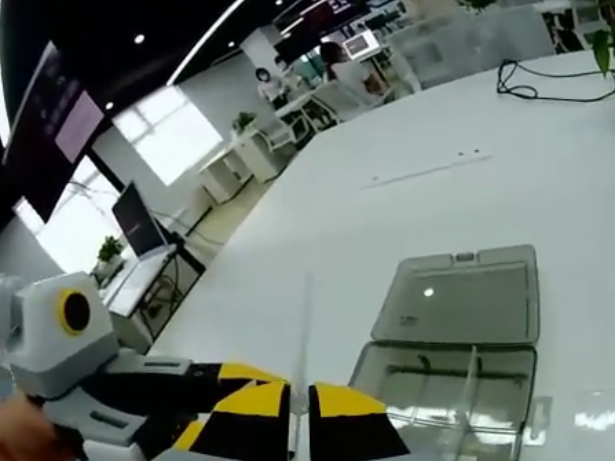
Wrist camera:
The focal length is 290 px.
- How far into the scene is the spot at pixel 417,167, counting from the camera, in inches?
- 21.2 inches
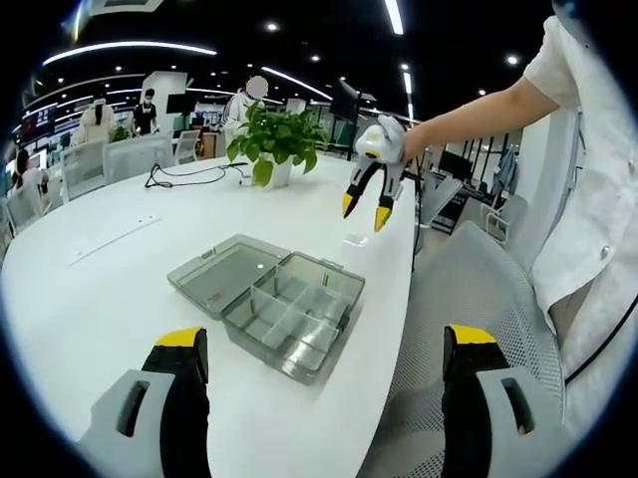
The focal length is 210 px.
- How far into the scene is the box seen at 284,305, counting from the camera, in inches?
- 8.4 inches
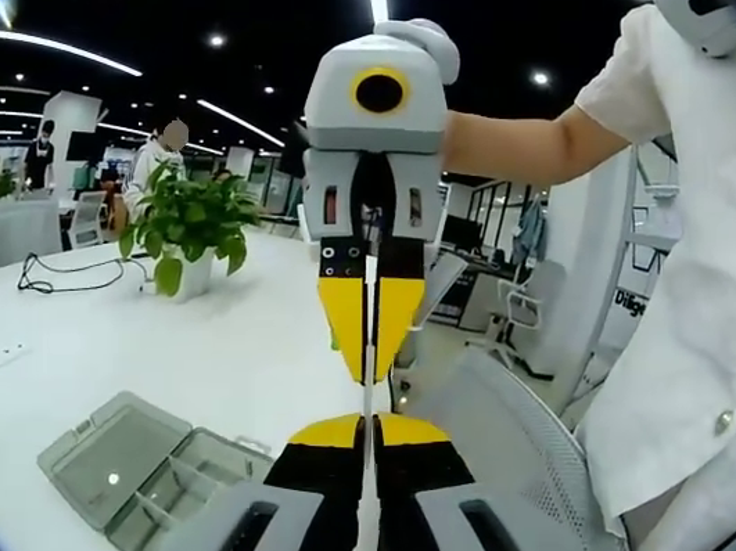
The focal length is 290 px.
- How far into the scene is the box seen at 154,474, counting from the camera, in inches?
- 5.8 inches
